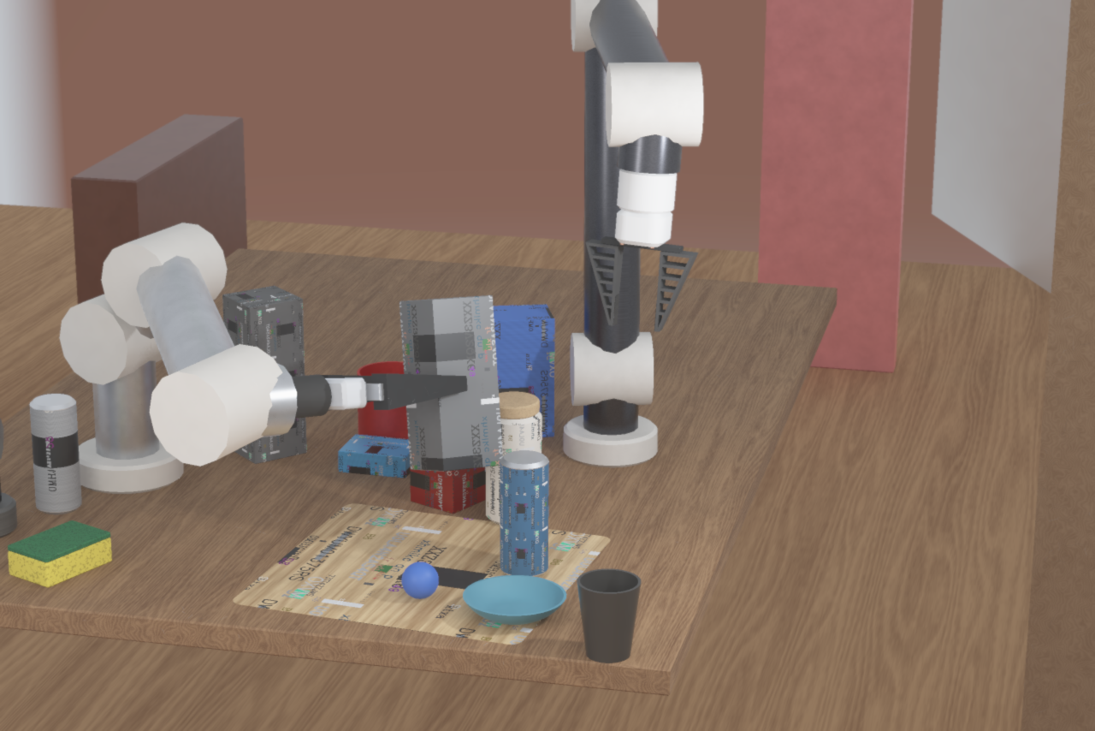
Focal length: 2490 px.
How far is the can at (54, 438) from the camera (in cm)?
292.6
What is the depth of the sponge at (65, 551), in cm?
267.4
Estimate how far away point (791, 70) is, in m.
6.028
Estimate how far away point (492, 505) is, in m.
2.874
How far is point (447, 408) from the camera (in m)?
2.734
